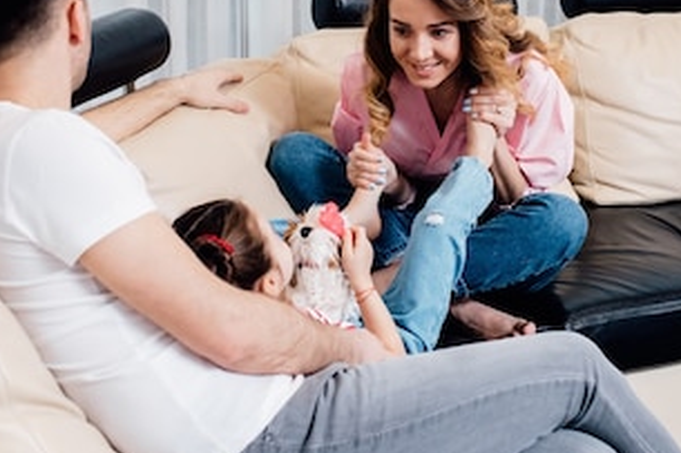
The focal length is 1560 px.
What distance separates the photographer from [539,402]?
5.90 feet

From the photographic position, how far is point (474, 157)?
260 centimetres

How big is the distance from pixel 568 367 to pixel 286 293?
17.6 inches

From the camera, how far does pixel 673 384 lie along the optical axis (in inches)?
105

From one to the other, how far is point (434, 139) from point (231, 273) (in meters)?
0.92

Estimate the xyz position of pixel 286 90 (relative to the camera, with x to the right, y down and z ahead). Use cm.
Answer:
(-10, -25, 286)

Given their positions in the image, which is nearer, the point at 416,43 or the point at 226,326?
the point at 226,326

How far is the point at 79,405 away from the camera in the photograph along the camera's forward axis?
163 centimetres

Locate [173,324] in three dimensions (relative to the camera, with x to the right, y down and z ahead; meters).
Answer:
(-0.17, 0.10, 1.58)

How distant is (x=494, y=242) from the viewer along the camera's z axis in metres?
2.61

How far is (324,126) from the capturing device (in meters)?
2.90

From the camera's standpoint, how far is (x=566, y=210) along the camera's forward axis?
8.73 feet

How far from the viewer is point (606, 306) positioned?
254 cm

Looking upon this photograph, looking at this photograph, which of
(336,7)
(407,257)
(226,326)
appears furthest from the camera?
(336,7)

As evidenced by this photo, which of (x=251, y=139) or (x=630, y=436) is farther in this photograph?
(x=251, y=139)

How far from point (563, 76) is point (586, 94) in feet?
0.59

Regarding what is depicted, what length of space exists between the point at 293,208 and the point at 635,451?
3.11 feet

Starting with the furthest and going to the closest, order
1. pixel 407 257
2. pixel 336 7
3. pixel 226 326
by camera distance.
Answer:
pixel 336 7 → pixel 407 257 → pixel 226 326

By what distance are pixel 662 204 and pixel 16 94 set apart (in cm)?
175

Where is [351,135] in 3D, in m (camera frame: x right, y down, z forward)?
(0.02, -0.16, 2.76)

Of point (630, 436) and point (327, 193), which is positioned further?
point (327, 193)

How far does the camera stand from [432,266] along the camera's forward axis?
2.35 metres

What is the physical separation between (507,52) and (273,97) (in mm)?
429
